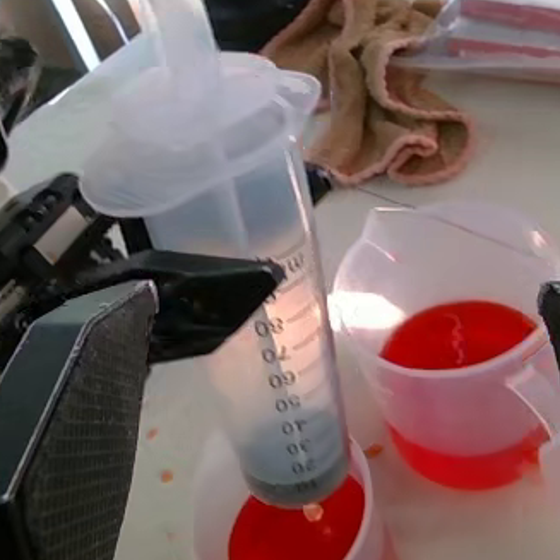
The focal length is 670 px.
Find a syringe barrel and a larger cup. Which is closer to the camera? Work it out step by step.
Syringe barrel: pixel (274, 382), depth ≈ 18.8 cm
Larger cup: pixel (471, 428), depth ≈ 27.8 cm
Comparison: 18.8 < 27.8
Closer to the camera: syringe barrel
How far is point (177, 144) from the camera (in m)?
0.15
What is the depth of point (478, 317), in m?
0.34
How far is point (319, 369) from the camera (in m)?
0.20
